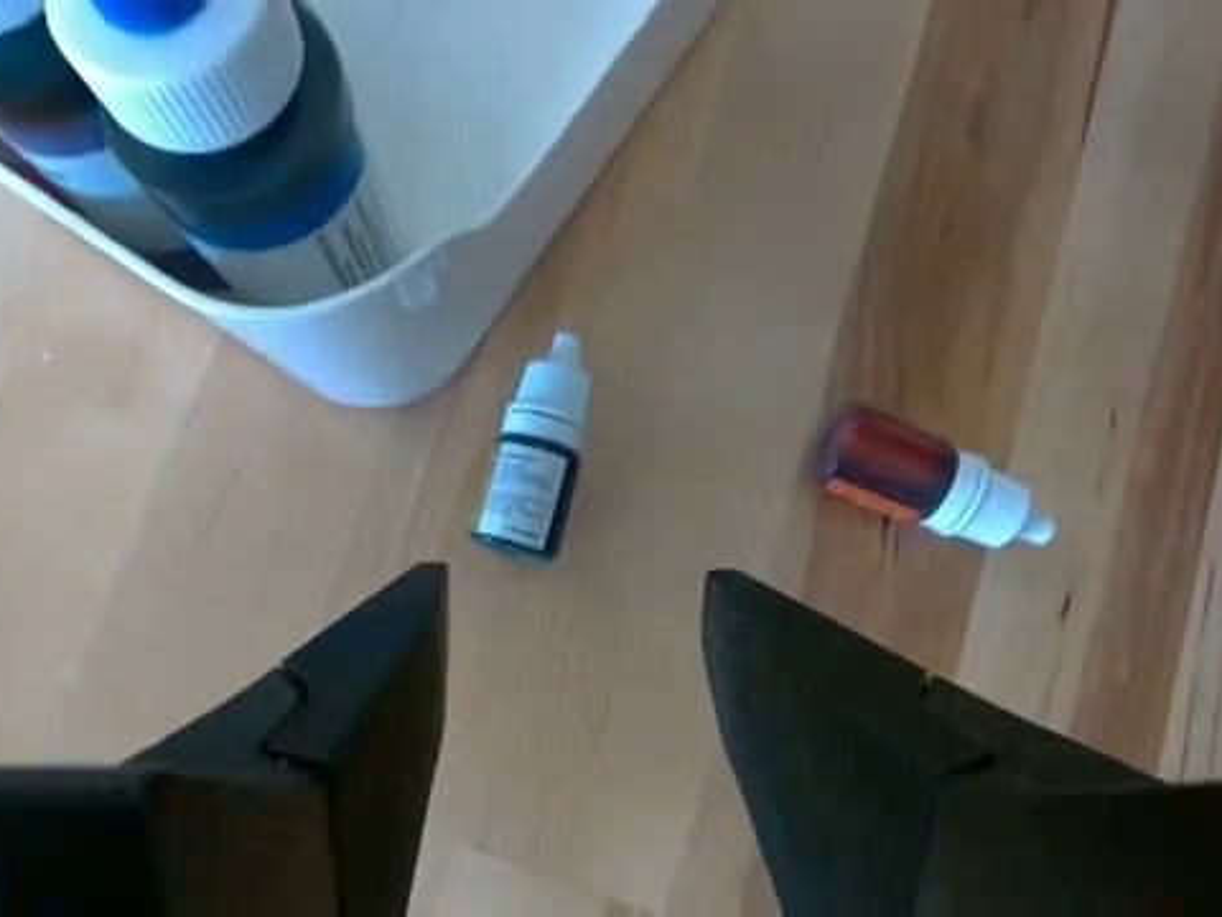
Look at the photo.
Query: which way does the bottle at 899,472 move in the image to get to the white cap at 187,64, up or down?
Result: Up.
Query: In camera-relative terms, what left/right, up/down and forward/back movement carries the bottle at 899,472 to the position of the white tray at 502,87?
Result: Left 0.082 m, then up 0.094 m, then forward 0.033 m.
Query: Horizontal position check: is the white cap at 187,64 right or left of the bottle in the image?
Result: Left.
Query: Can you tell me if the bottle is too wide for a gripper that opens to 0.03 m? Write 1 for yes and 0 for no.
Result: 0
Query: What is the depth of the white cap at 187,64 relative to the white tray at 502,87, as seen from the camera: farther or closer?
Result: Closer.
